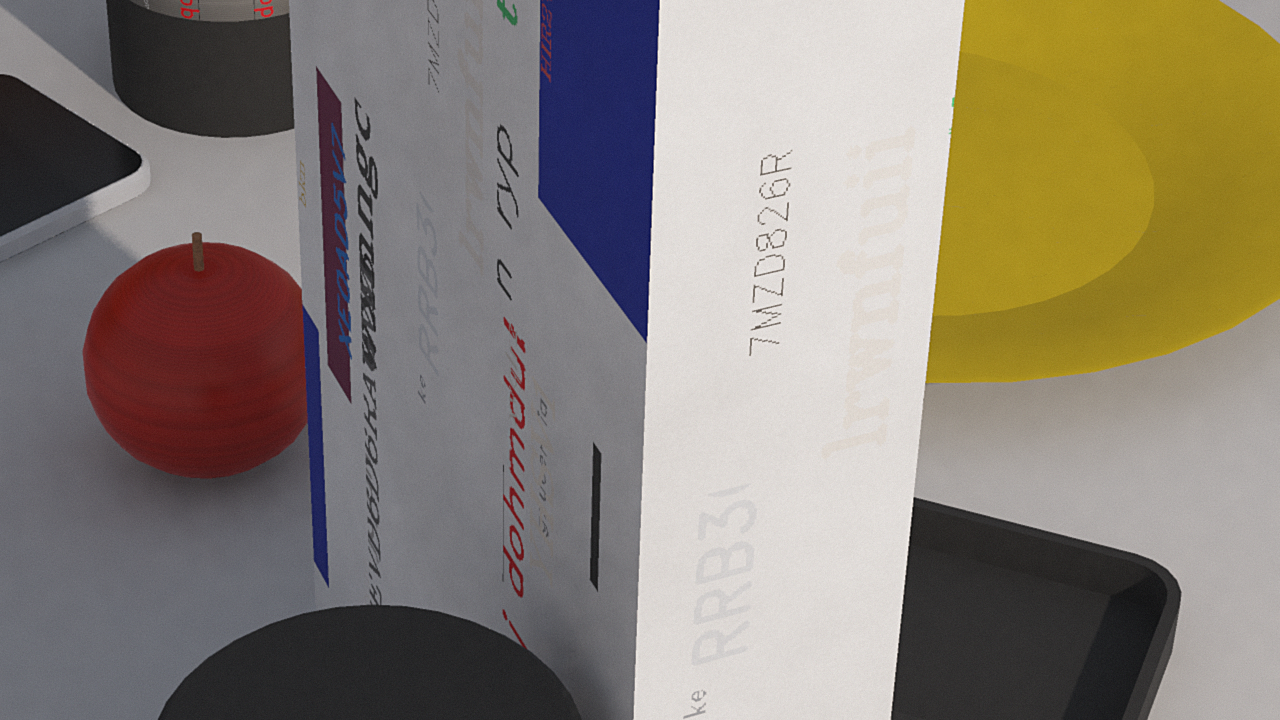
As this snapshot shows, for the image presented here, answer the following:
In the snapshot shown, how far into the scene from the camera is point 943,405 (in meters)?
0.830

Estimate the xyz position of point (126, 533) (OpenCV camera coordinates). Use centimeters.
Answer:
(-12.9, 4.4, 77.7)

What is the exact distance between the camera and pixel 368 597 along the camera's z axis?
0.702 m

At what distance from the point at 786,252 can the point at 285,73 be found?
1.458ft

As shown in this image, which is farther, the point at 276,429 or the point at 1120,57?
the point at 1120,57

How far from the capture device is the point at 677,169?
18.93 inches

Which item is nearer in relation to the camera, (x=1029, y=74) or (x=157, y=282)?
(x=157, y=282)

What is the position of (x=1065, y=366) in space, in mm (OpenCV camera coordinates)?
(111, 2, 811)

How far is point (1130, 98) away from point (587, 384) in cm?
45.5

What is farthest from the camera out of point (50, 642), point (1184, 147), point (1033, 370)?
point (1184, 147)

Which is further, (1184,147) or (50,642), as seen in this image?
(1184,147)

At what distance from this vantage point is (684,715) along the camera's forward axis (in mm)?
552

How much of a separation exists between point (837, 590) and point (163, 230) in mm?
386

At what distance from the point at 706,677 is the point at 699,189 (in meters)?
0.105

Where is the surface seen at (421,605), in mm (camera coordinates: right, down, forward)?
(-47, 52, 662)

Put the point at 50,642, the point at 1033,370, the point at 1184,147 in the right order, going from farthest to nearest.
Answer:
the point at 1184,147 → the point at 1033,370 → the point at 50,642

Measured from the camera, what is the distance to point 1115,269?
0.876m

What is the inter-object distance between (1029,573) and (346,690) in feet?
0.867

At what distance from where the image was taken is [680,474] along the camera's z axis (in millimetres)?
518

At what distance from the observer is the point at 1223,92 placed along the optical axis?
93.8 cm

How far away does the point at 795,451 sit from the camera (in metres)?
0.526

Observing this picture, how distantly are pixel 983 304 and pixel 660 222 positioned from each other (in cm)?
38.7

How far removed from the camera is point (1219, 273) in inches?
33.82
